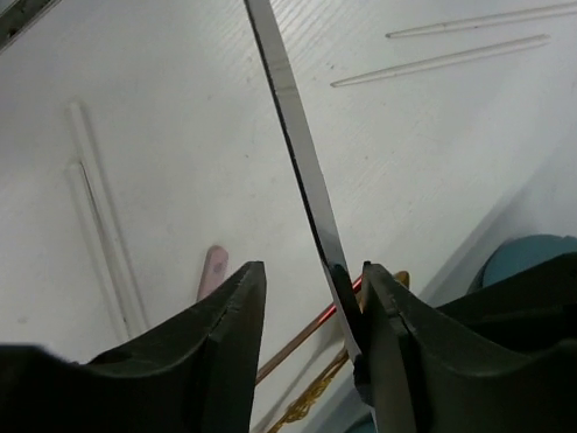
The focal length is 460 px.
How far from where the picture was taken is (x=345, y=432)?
0.438 metres

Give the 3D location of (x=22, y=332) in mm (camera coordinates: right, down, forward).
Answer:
(-139, 60, 246)

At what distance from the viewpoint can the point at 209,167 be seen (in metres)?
0.267

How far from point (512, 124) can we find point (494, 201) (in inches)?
2.95

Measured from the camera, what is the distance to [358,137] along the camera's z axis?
31.8cm

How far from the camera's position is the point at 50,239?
0.237 meters

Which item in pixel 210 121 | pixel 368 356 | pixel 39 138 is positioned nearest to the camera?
pixel 368 356

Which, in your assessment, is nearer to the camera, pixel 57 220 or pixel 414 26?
pixel 57 220

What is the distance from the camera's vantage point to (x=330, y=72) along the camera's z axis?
0.940ft

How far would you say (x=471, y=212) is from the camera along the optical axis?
0.422 meters

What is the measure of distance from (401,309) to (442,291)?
0.369 m

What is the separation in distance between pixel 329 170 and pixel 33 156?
17.6 cm

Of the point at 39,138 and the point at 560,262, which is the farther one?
the point at 39,138

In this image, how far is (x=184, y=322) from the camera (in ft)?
0.310

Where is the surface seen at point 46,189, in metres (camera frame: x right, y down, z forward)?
(-0.118, -0.013, 0.227)

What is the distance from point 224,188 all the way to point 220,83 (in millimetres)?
61

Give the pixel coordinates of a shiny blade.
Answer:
(293, 105)

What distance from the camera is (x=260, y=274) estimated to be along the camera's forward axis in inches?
5.71
